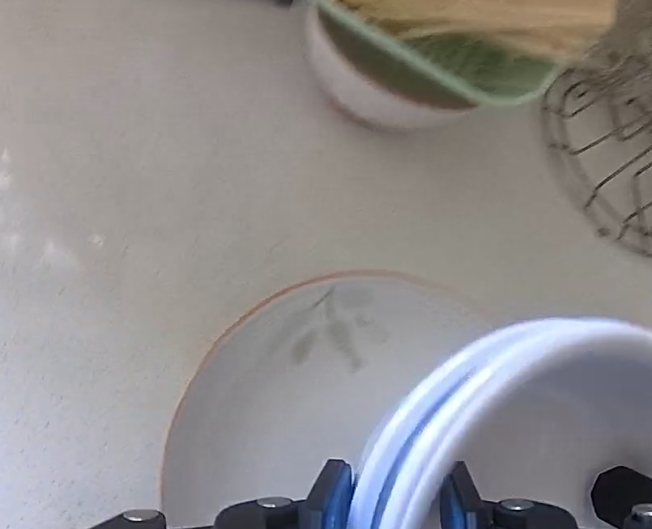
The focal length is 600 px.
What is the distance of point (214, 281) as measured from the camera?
29.0cm

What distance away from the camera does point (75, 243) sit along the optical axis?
273mm

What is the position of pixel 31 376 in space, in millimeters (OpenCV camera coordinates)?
(-131, 45, 243)

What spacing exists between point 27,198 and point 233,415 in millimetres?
147

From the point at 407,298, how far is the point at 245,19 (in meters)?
0.210

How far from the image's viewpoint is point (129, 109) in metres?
0.308

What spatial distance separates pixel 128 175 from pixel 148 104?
0.045 meters

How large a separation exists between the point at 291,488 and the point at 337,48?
8.15 inches

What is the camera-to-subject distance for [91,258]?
27.3 cm

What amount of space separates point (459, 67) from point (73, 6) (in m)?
0.227

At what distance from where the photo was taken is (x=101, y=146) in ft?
0.967

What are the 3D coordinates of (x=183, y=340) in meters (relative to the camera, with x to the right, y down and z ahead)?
(-0.066, 0.034, 0.275)

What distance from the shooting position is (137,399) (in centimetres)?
25.7

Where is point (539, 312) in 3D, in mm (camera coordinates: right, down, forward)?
(129, 28, 352)

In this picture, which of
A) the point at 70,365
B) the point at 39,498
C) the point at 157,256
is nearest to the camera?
the point at 39,498

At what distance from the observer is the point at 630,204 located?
0.421 meters

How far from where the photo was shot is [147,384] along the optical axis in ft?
0.857

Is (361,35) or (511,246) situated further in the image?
(511,246)

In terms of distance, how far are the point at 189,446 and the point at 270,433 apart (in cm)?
4.3

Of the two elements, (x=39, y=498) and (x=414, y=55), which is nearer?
(x=39, y=498)

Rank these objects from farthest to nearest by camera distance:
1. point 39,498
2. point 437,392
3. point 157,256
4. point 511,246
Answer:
point 511,246, point 157,256, point 39,498, point 437,392

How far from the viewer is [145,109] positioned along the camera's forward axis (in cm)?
31.1

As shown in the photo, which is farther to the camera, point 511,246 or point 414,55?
point 511,246
